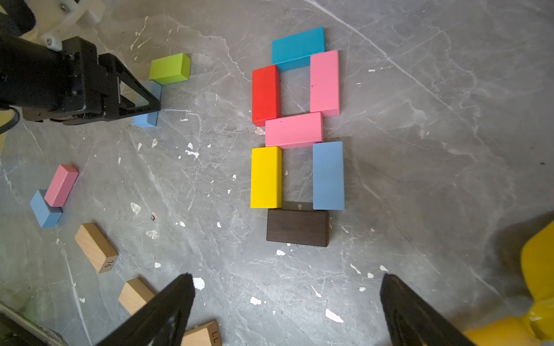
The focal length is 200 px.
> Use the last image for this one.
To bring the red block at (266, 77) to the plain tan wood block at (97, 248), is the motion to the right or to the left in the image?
Left.
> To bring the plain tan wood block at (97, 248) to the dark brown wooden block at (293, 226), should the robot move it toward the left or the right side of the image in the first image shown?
Right.
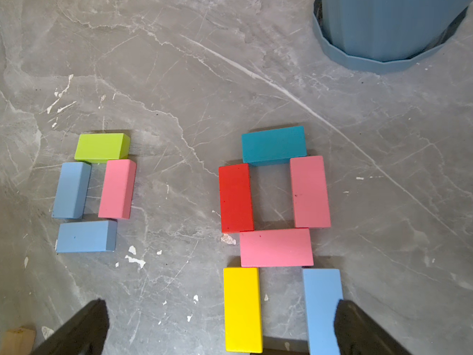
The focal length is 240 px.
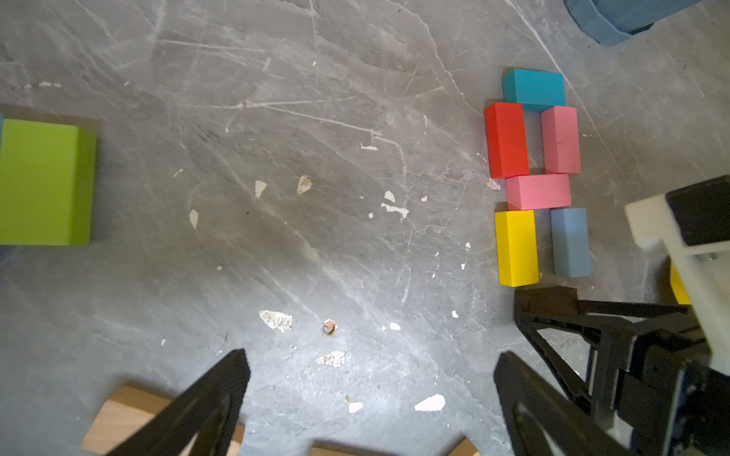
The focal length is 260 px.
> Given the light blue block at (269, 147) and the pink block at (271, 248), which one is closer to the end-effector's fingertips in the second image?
The pink block.
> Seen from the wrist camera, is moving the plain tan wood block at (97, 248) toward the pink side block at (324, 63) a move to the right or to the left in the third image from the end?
Right.
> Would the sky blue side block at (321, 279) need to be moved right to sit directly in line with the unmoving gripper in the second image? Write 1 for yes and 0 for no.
0
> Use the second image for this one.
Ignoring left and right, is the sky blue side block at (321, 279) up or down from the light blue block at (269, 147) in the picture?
Down.
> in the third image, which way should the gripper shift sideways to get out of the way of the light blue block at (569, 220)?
Left.
